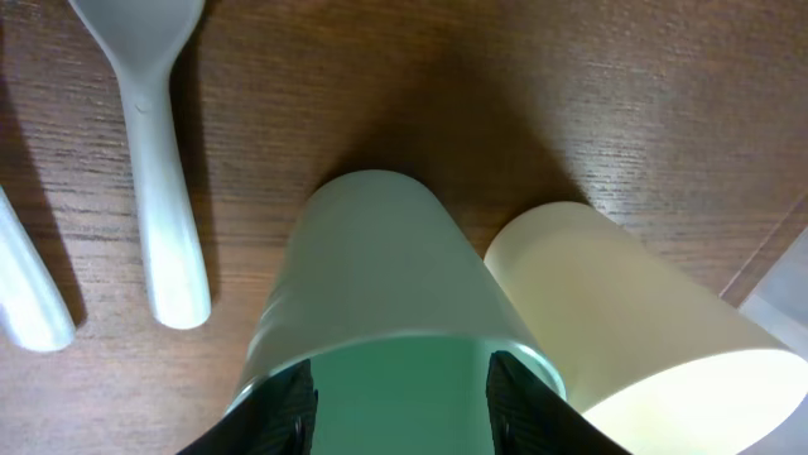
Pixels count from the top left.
Prompt: In the wrist cam view, is the spoon at <142, 29> up or down from where the gripper points, and by how much? Use a full sentence.
Response: For the arm to point straight at the spoon at <142, 29>, its up/down shift in the gripper's own frame is 7.2 cm up.

Prompt: How far laterally do the gripper fingers have to travel to be aligned with the spoon at <142, 29>? Use a full sentence.
Response: The left/right displacement of the spoon at <142, 29> relative to the tool tip is 7.1 cm to the left.

Prompt: what's the forward distance to the spoon at <142, 29> from the fingertips along the tool axis
Use a full sentence.
Response: Looking down the gripper's axis, the fingertips are behind the spoon at <142, 29> by 5.1 cm.

